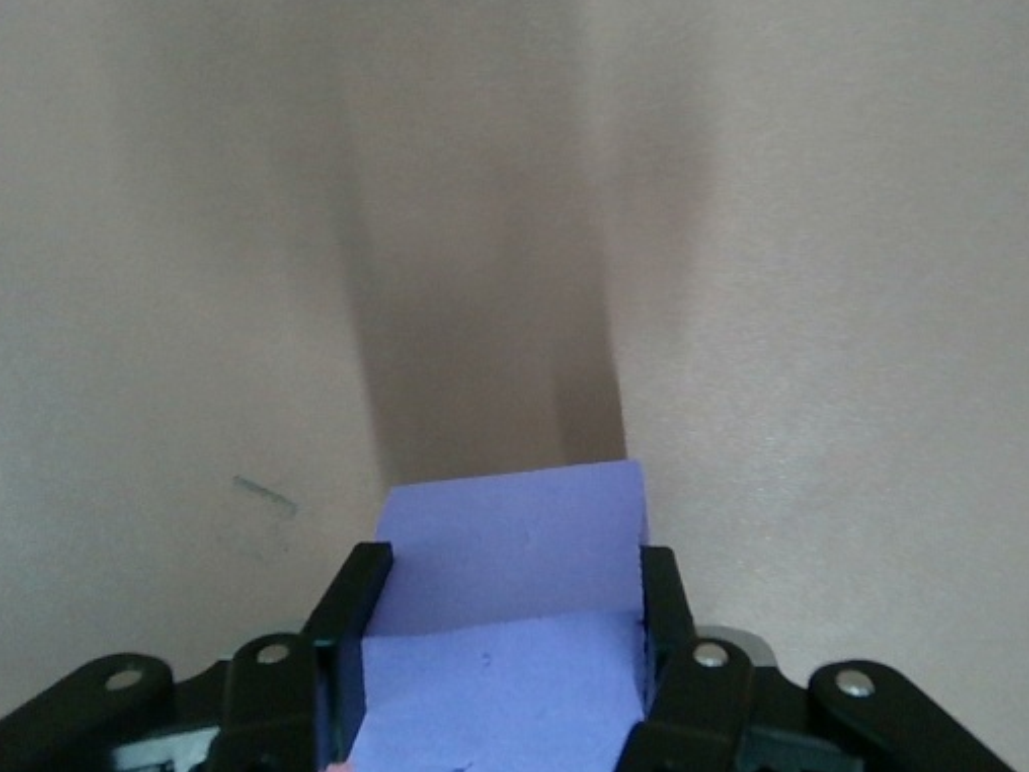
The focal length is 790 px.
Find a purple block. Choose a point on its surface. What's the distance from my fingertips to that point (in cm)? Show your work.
Where the fingertips would meet: pixel (512, 615), depth ≈ 16.4 cm
Purple block: pixel (501, 625), depth ≈ 13.4 cm
Forward = object depth - fingertip depth = 13.4 - 16.4 = -3.0 cm
Right of the fingertips ≈ 0.0 cm
Down from the fingertips ≈ -1.0 cm
Straight-line distance = √(forward² + right² + down²) = √((-3.0)² + 0.0² + (-1.0)²) = 3.2 cm
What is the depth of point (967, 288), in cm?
19.3
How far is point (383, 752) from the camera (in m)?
0.14
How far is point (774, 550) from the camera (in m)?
0.22
